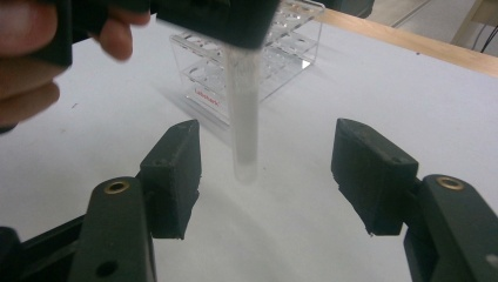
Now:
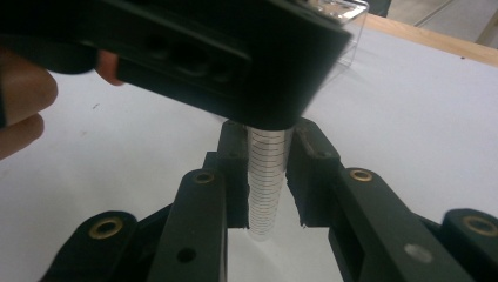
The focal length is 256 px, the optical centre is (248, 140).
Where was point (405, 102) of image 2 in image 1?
[361, 95]
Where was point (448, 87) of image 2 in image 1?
[401, 81]
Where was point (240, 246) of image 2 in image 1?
[201, 225]
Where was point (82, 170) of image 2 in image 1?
[61, 164]
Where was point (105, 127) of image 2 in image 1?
[83, 124]
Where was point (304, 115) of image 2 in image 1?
[268, 109]
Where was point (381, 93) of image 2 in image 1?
[340, 87]
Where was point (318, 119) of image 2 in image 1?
[280, 111]
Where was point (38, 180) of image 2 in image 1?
[19, 174]
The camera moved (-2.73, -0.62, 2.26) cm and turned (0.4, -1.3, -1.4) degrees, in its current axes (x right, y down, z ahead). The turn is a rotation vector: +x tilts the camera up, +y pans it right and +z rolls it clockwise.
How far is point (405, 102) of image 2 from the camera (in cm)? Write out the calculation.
Match in image 1: (361, 95)
Lens distortion: small
Without the rotation = (361, 95) rotated by (-0.4, 1.3, 1.4) degrees = (369, 99)
Parallax in x = 369 − 405 = -36 px
Pixels from centre = 369 − 248 = 121 px
Depth = (focal length × move right − pixels from centre × move ahead) / parallax = (256 × (-2.73) − 121 × 2.26) / (-36) = (-698.88 − 273.46) / (-36) = -972.34 / (-36) = 27.0 cm
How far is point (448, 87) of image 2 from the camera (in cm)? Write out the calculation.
Match in image 1: (401, 81)
Lens distortion: small
Without the rotation = (401, 81) rotated by (-0.4, 1.3, 1.4) degrees = (410, 86)
Parallax in x = 410 − 448 = -38 px
Pixels from centre = 410 − 248 = 162 px
Depth = (focal length × move right − pixels from centre × move ahead) / parallax = (256 × (-2.73) − 162 × 2.26) / (-38) = (-698.88 − 366.12) / (-38) = -1065 / (-38) = 28.0 cm
